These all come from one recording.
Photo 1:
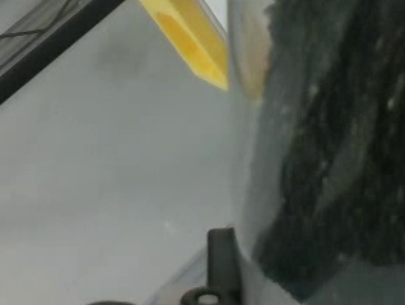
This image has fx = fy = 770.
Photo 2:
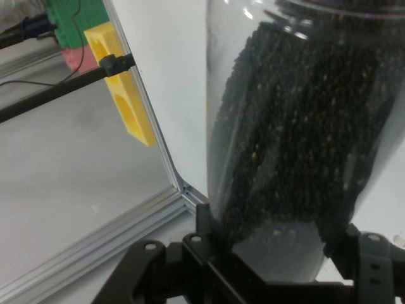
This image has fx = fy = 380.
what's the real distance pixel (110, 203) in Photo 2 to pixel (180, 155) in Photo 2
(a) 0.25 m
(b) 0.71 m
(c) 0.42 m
c
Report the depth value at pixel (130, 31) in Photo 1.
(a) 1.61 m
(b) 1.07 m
a
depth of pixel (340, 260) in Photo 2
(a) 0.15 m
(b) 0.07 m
a
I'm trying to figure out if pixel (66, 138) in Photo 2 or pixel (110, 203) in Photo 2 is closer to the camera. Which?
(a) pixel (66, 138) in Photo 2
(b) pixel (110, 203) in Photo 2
b
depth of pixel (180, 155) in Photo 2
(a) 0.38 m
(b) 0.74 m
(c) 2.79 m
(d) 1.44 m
b
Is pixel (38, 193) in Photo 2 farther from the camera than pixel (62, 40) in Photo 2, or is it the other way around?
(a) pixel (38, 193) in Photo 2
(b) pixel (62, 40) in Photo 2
b
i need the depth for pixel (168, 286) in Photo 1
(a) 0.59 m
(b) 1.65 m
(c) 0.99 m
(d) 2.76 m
c
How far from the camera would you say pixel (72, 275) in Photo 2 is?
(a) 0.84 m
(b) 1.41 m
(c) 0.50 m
a
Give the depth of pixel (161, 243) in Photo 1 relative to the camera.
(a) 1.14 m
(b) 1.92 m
a
